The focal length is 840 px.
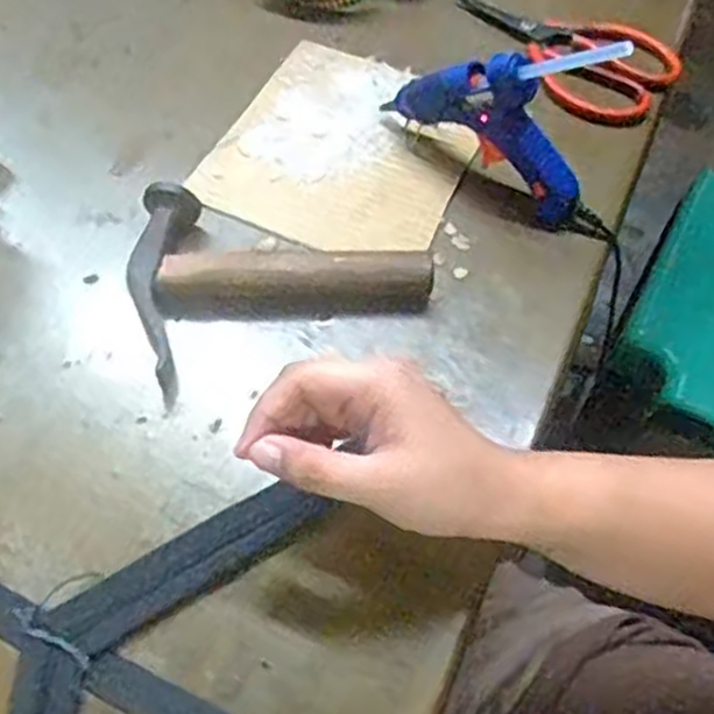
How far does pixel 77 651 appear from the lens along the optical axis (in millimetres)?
382

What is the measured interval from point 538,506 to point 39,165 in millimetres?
372

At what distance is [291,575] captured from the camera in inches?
15.66

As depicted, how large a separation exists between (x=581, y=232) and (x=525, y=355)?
0.102 metres

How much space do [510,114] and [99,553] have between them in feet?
1.042

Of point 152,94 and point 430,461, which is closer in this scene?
point 430,461

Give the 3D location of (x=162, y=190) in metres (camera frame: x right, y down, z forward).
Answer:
(-0.113, -0.097, 0.487)

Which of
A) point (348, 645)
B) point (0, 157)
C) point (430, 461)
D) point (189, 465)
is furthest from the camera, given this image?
point (0, 157)

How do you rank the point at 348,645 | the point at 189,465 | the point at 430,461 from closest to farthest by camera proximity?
1. the point at 430,461
2. the point at 348,645
3. the point at 189,465

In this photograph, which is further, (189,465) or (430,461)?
(189,465)

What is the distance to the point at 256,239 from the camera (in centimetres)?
51.1

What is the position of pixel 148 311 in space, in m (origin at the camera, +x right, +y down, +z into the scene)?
(-0.112, -0.026, 0.460)

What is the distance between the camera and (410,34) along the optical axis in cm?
62.2

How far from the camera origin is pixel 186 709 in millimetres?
373

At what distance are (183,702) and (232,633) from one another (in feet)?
0.108

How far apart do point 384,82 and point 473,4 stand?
0.381 feet

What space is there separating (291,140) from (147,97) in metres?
0.107

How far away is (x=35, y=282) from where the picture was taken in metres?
0.492

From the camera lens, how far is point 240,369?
1.510 ft

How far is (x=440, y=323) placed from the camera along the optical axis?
0.477m

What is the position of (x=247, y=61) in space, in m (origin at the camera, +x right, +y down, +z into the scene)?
(-0.078, -0.212, 0.588)

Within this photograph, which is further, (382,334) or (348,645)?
(382,334)

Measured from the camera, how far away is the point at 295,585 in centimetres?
39.6
